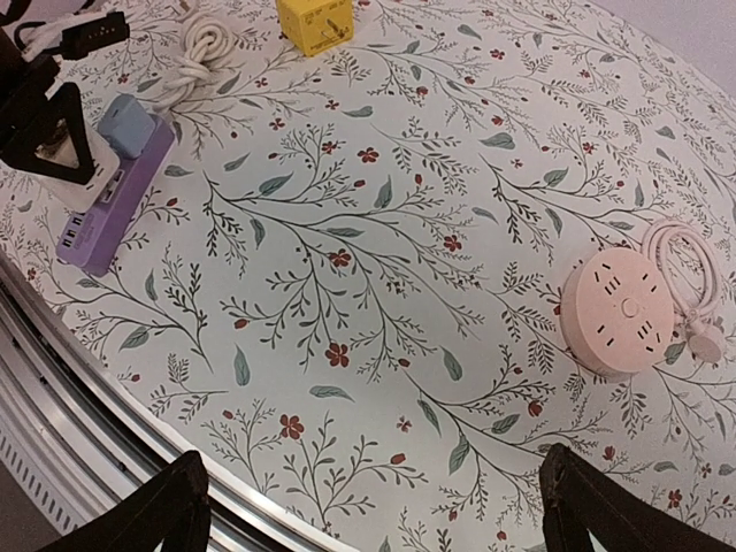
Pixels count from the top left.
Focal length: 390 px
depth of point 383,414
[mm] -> 268 millimeters
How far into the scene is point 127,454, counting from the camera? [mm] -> 256 millimeters
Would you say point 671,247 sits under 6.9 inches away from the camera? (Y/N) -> N
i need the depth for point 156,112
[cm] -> 33.0 centimeters
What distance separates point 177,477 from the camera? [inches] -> 3.0 inches
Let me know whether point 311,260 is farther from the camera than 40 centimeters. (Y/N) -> N
